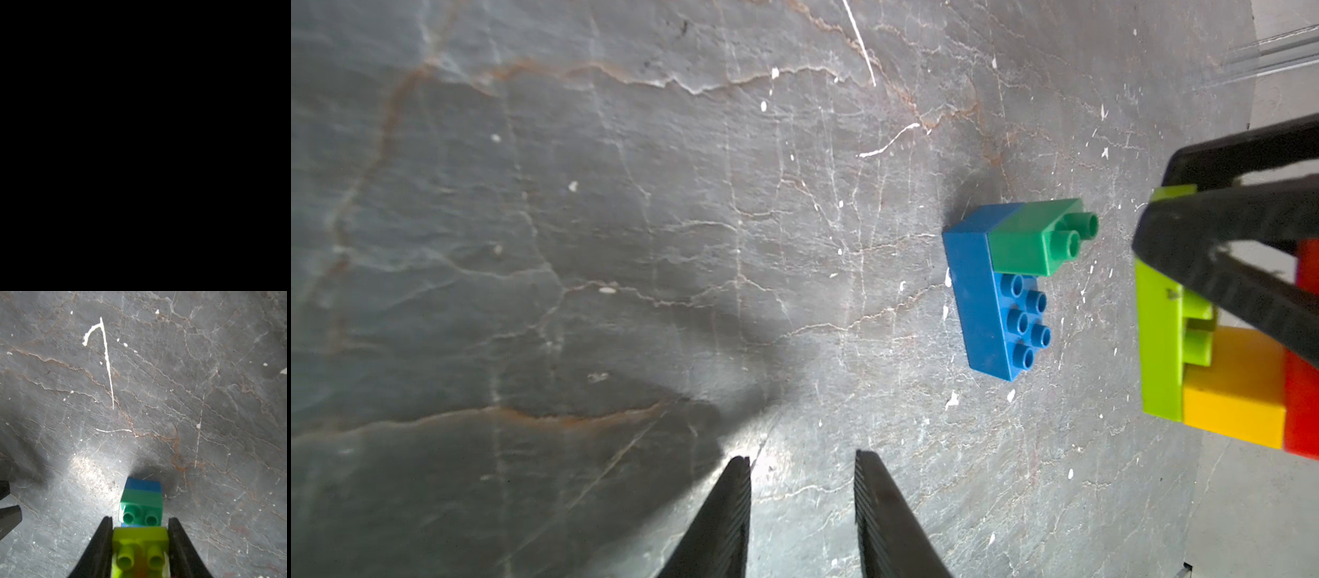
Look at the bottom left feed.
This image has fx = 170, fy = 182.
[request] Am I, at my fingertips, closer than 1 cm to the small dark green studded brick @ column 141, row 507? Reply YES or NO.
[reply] NO
